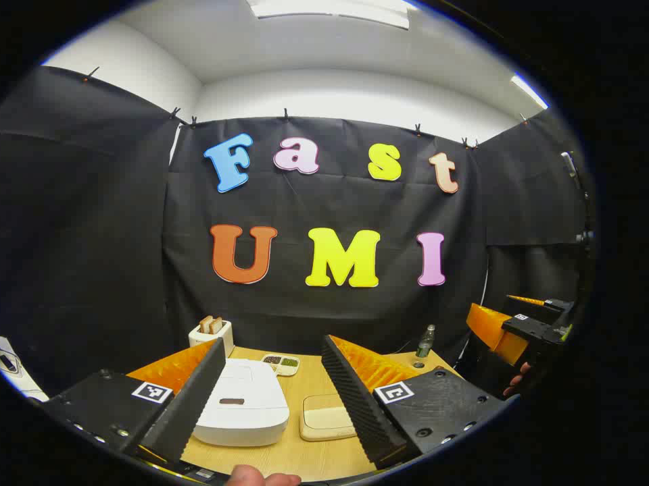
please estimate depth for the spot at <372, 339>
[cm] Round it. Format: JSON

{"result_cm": 96}

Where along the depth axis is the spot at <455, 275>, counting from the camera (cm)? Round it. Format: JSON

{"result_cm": 94}

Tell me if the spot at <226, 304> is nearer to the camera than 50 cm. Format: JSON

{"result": false}

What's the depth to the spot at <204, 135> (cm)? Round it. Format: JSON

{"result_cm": 94}

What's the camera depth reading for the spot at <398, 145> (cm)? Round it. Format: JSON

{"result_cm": 104}

